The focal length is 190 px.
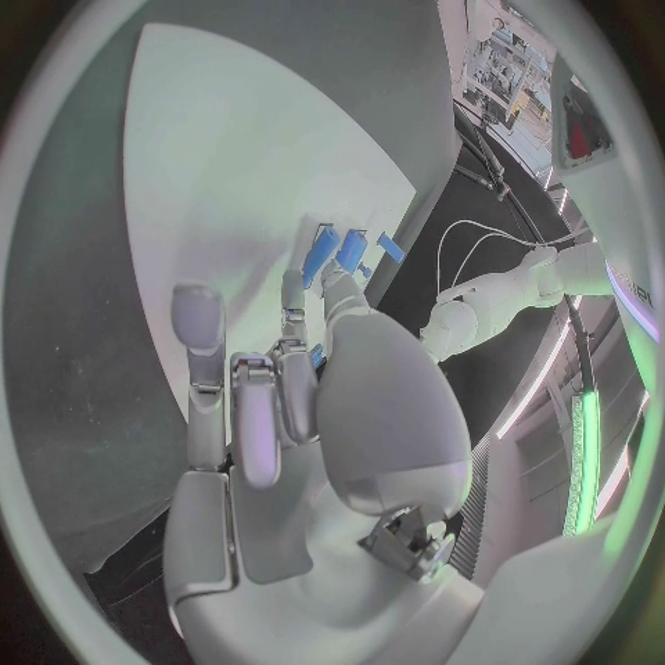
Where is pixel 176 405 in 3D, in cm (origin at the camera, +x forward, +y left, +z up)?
(12.5, 12.7, -5.0)

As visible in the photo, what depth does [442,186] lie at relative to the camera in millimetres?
469

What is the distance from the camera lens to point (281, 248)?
126 millimetres

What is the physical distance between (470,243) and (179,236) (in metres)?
0.81

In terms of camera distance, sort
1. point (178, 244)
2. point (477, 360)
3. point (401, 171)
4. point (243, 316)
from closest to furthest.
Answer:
point (178, 244) → point (243, 316) → point (401, 171) → point (477, 360)

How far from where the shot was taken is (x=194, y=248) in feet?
0.25

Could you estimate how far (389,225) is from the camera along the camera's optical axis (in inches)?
10.83

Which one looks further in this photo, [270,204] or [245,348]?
[245,348]

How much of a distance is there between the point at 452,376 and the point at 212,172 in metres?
1.16

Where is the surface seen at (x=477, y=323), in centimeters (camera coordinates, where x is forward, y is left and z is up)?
(30.9, -30.8, 1.4)

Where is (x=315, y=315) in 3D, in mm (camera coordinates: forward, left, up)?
(249, 14, 18)

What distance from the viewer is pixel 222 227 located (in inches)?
3.19

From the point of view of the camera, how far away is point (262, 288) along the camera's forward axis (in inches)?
5.32

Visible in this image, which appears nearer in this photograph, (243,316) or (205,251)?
(205,251)

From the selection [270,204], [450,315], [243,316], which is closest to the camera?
[270,204]

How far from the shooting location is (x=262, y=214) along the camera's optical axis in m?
0.10

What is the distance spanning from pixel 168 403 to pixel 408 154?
12.99 inches

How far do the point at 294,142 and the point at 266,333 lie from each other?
0.14 m

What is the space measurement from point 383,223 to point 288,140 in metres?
0.20

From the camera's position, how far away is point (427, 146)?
210 mm

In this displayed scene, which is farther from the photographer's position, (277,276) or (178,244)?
(277,276)

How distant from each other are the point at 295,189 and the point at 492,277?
16.75 inches

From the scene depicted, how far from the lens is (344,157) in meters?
0.11
